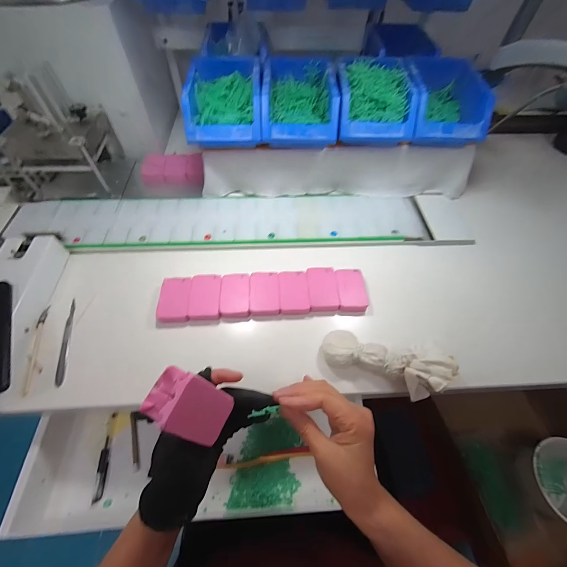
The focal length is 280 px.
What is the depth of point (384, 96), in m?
0.456
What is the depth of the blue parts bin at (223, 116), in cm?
48.5
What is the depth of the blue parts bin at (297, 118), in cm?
49.0
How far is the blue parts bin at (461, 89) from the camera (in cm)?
49.3
